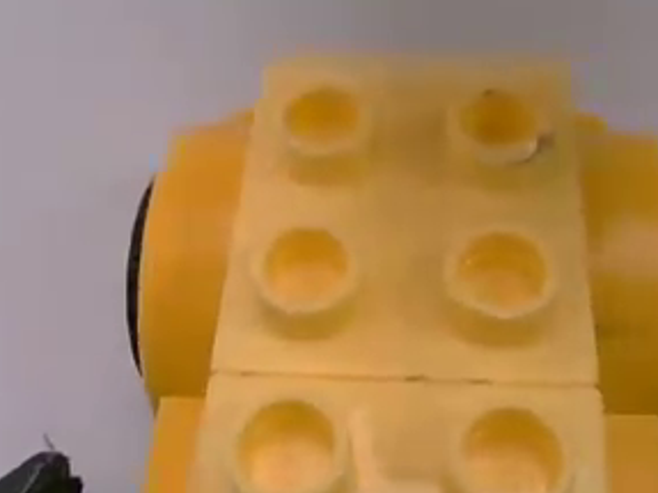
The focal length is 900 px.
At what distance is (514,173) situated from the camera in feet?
0.268

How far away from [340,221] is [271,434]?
0.020 metres

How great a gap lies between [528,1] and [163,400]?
99 millimetres

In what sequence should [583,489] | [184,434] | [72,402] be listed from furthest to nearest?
1. [72,402]
2. [184,434]
3. [583,489]

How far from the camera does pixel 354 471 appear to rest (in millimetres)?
67

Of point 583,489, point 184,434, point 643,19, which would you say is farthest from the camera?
point 643,19

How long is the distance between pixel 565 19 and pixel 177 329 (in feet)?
0.310

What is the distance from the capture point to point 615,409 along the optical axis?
0.290ft

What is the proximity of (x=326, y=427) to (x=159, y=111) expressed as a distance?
8.8 centimetres

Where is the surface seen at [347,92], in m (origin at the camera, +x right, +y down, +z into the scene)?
(0.002, -0.015, 0.088)

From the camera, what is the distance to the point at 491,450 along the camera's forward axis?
0.068 m

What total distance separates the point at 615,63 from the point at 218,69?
0.066 metres

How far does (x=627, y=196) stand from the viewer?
3.52 inches

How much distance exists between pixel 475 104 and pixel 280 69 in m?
0.021

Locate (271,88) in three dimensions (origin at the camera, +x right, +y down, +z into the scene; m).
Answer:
(-0.006, -0.016, 0.090)

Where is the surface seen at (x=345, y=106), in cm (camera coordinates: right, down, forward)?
(0.2, -1.4, 8.8)

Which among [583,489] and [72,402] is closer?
[583,489]

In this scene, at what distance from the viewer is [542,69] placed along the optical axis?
0.089 metres

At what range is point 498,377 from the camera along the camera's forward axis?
0.231 feet

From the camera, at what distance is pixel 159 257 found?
3.59 inches

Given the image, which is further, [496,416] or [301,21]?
[301,21]

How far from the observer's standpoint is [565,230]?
78 mm

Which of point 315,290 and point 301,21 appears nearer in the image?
point 315,290
